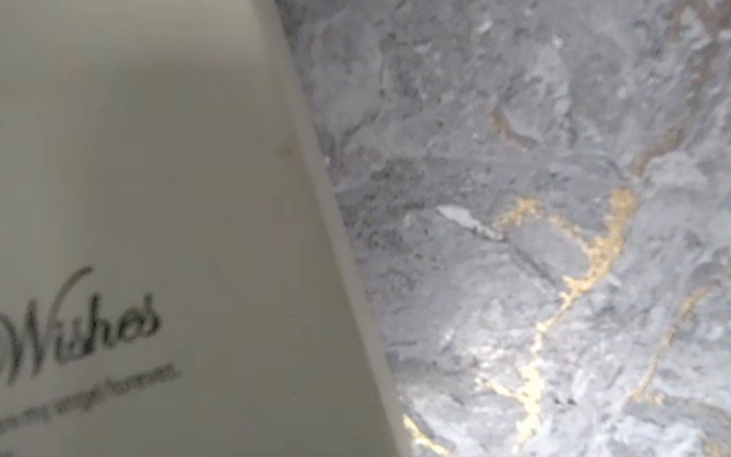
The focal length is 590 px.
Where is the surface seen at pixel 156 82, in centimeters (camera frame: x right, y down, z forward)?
(-2.0, -1.3, 5.5)

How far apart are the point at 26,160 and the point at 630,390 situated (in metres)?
0.102

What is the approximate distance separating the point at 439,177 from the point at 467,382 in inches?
1.39

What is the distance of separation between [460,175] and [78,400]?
0.062 m

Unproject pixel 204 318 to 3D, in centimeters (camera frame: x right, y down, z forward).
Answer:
(-1.7, 0.9, 6.0)

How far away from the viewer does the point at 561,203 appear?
0.321ft

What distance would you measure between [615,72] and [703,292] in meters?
0.039

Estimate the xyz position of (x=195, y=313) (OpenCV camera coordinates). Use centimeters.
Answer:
(-1.8, 0.8, 6.0)

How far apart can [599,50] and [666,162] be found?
0.067ft

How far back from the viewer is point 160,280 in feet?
0.194

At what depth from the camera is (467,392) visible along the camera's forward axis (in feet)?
0.347

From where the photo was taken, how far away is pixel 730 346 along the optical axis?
107 millimetres

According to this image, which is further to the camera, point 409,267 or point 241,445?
point 409,267

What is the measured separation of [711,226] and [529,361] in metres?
0.036

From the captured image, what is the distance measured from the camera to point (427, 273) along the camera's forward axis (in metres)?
0.099

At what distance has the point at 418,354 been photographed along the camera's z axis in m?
0.103

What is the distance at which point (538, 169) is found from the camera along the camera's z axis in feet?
0.315

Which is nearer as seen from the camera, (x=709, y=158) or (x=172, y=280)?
(x=172, y=280)

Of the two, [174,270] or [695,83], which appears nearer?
[174,270]

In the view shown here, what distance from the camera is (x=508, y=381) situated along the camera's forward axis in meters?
0.106

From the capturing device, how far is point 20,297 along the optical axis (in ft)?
0.191
